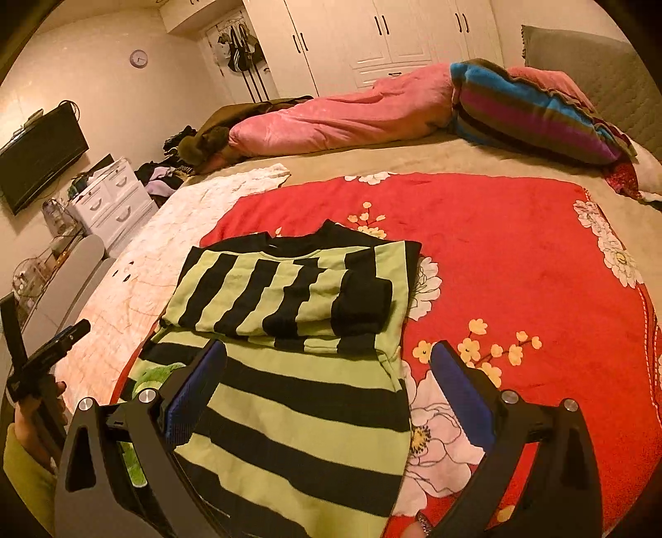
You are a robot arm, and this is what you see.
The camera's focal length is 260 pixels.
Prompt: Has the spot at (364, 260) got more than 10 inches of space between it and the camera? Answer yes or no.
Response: yes

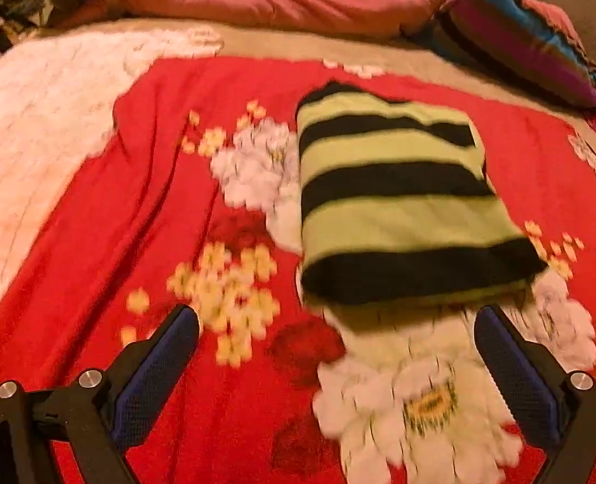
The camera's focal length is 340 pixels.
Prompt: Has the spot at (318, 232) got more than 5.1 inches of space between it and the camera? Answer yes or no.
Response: yes

